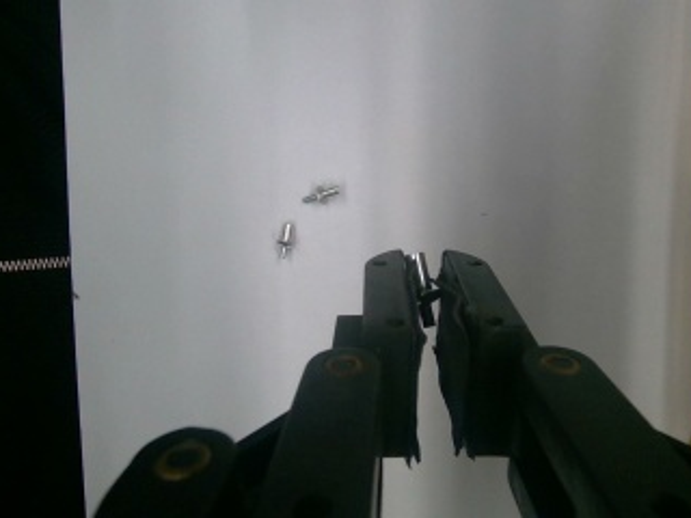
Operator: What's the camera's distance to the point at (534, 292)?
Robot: ~23.0 cm
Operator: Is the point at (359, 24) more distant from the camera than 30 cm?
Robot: no
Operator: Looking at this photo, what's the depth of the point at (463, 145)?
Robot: ~22.5 cm
